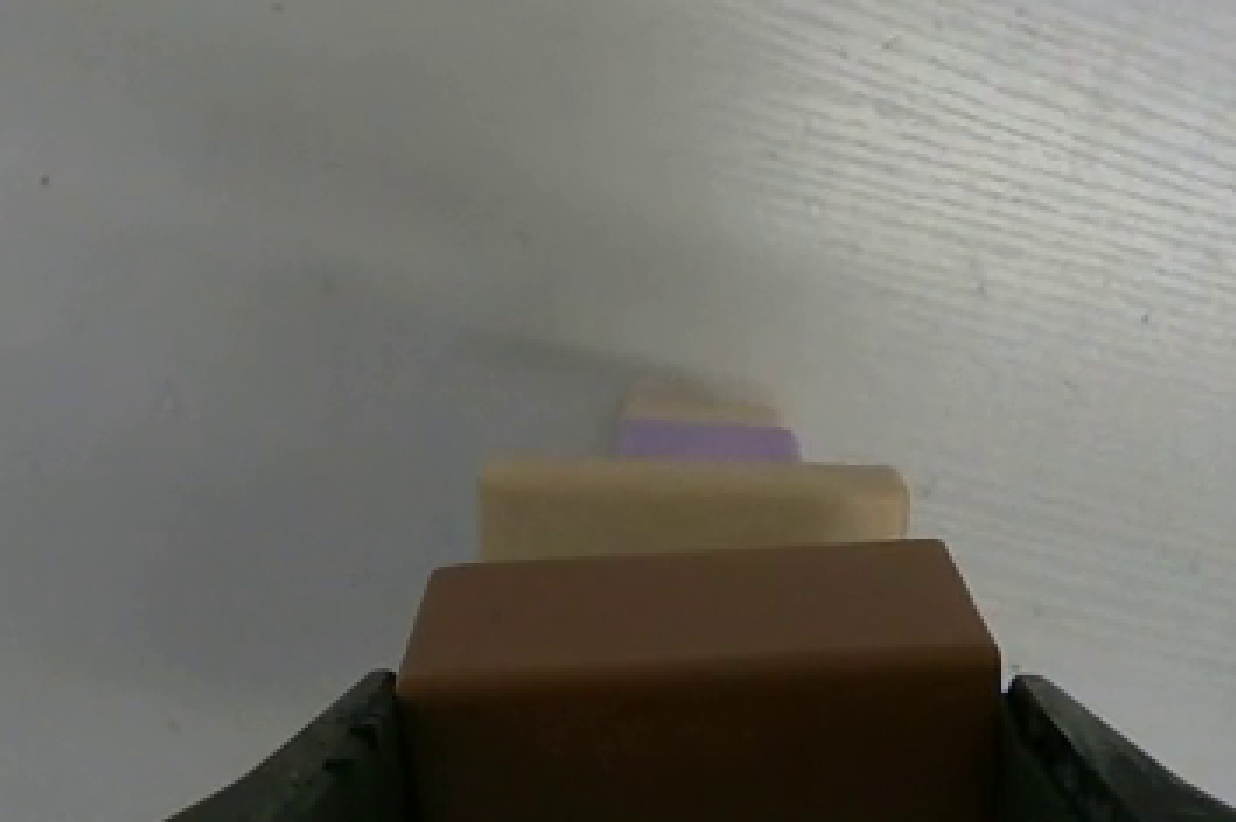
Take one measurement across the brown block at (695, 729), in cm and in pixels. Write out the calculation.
Physical span ≈ 5.7 cm
Edges: (410, 748), (1000, 710)
Apparent span = √((1000 - 410)² + (748 - 710)²) = 591 px
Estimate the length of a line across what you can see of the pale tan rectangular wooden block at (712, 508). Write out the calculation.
Physical span ≈ 5.9 cm
Edges: (481, 508), (908, 508)
Apparent span = 908 - 481 = 427 px
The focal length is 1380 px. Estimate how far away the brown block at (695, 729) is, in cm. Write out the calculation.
Distance from the camera = focal length · physical span / apparent span = 1380 · 5.7 / 591 = 13.3 cm
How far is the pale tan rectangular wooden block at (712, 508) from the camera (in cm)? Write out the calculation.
Distance from the camera = focal length · physical span / apparent span = 1380 · 5.9 / 427 = 19.1 cm
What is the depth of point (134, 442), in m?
0.259
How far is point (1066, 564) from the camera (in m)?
0.268
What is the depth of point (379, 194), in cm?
24.8
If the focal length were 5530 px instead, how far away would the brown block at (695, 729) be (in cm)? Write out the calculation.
Distance from the camera = focal length · physical span / apparent span = 5530 · 5.7 / 591 = 53.3 cm
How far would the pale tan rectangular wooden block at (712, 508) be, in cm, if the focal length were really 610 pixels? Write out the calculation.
Distance from the camera = focal length · physical span / apparent span = 610 · 5.9 / 427 = 8.4 cm
